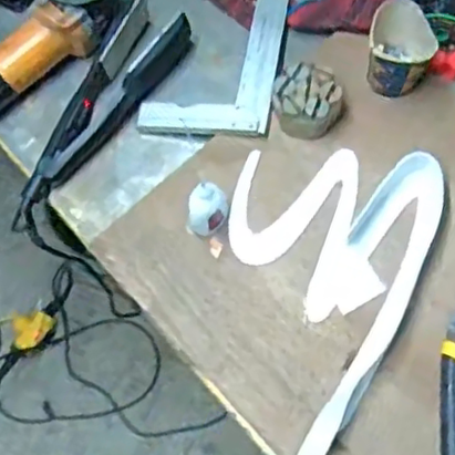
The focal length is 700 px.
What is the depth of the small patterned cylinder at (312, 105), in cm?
76.7
